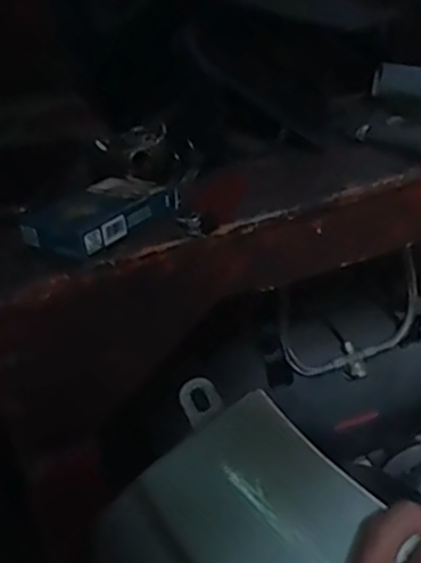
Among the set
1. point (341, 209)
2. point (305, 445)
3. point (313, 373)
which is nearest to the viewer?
point (305, 445)

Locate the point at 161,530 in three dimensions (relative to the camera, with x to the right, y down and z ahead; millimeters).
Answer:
(-25, 124, 360)

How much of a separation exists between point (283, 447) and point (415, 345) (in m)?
0.672

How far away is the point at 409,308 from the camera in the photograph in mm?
964

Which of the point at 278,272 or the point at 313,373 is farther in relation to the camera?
the point at 313,373

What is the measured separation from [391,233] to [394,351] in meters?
0.500

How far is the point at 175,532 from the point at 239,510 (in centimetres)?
3.5

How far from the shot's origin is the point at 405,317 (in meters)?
0.965

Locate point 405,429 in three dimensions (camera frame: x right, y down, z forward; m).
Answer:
(0.264, 0.200, 0.996)

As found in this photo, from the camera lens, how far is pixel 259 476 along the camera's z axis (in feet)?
1.143

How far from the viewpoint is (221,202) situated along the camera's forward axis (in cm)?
50.5

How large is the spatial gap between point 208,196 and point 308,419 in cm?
52.0

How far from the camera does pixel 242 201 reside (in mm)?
516

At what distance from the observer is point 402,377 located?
0.968m

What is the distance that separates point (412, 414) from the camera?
0.985m

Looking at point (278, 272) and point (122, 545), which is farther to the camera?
point (278, 272)

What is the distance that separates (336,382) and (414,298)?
0.153 m

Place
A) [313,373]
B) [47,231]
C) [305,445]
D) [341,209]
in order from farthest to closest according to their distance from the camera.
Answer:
[313,373]
[341,209]
[47,231]
[305,445]

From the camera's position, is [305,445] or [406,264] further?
[406,264]

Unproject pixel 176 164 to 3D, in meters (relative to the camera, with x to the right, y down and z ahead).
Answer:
(-0.025, -0.085, 0.527)

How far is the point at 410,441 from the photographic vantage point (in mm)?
1008

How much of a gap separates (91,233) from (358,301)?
0.603 meters

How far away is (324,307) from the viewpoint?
3.072 ft
